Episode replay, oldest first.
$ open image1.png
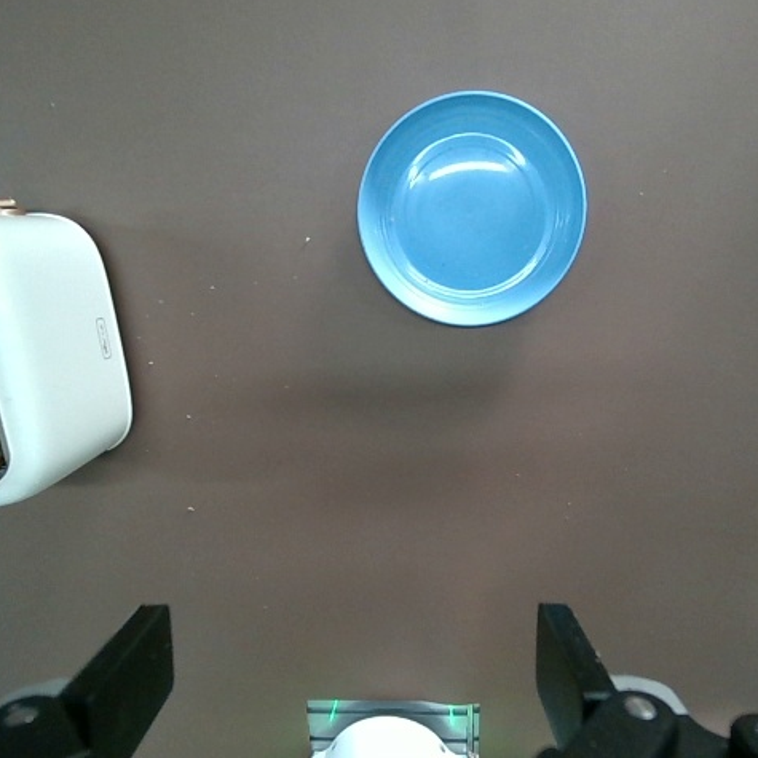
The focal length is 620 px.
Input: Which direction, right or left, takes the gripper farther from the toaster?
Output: right
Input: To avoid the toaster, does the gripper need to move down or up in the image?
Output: down
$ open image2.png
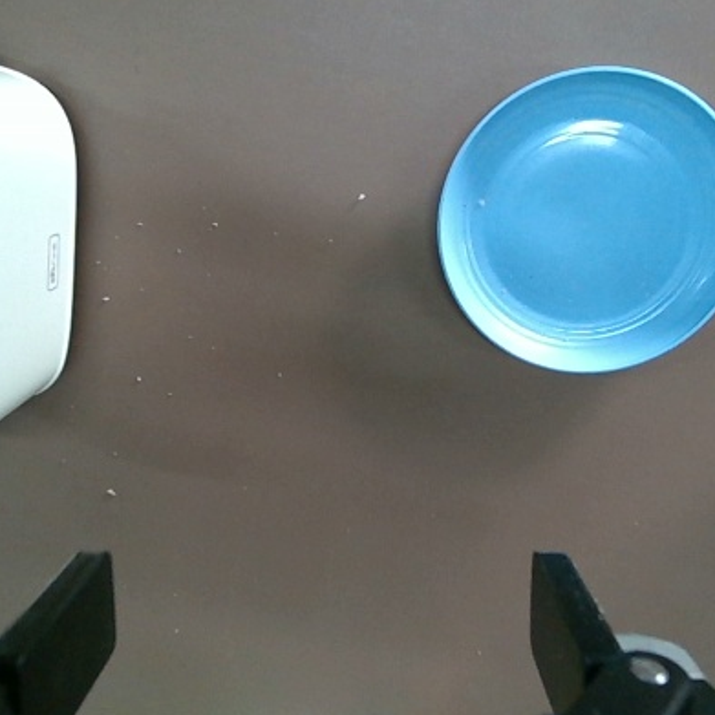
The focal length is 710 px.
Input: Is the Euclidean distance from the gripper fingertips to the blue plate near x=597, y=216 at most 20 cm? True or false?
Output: false
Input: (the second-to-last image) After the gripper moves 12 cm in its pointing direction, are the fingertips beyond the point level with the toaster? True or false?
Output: false
